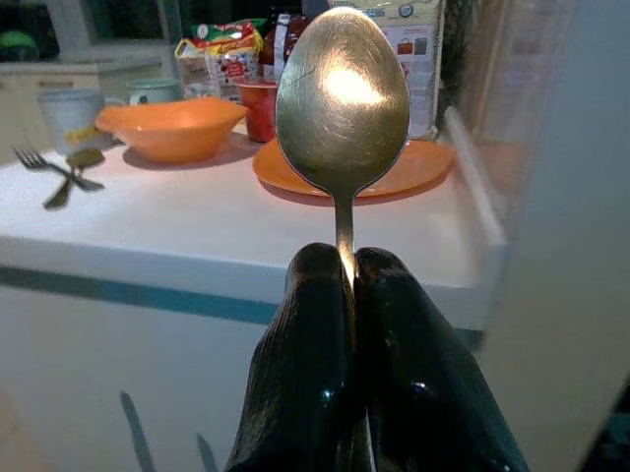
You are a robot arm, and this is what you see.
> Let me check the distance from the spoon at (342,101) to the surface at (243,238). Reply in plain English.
Close to 22 cm.
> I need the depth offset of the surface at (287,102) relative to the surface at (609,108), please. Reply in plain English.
Approximately -7 cm.
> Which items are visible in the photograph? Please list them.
Spoons, fork, bowl, plate, mugs, red cup, food packages.
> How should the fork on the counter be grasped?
By its handle, avoiding the tines.
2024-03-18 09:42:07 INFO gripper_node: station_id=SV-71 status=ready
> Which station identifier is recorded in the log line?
SV-71
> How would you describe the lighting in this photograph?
The lighting is rather dim, with a bright reflection on the metal held by the gripper.
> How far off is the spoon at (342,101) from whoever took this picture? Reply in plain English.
It's 11 cm away.
